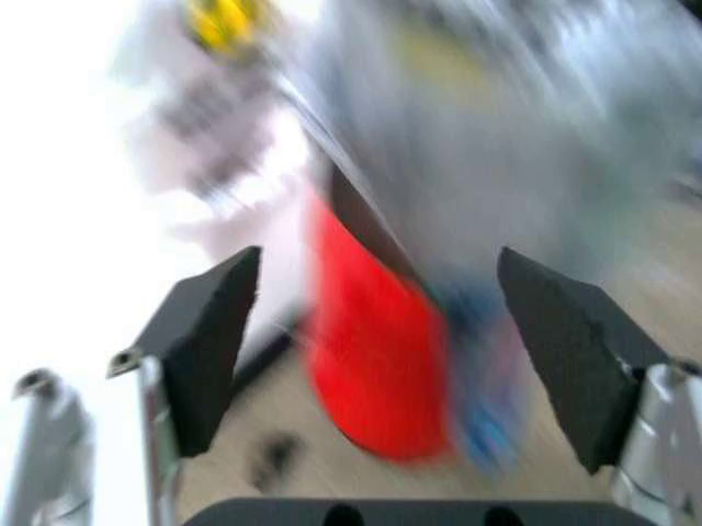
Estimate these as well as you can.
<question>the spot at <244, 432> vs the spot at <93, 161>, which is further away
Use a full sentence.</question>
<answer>Of the spot at <244, 432> and the spot at <93, 161>, the one farther from the camera is the spot at <244, 432>.</answer>
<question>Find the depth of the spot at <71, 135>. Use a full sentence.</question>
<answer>The range from the camera to the spot at <71, 135> is 12.8 inches.</answer>
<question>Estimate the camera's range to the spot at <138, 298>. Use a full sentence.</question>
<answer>The distance between the lens and the spot at <138, 298> is 15.5 inches.</answer>
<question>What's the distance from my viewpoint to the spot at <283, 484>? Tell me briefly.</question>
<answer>The depth of the spot at <283, 484> is 16.8 inches.</answer>
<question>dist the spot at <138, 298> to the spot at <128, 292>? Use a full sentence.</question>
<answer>The distance of the spot at <138, 298> from the spot at <128, 292> is about 0.5 inches.</answer>
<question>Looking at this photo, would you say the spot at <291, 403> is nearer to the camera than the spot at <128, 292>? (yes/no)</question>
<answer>No.</answer>
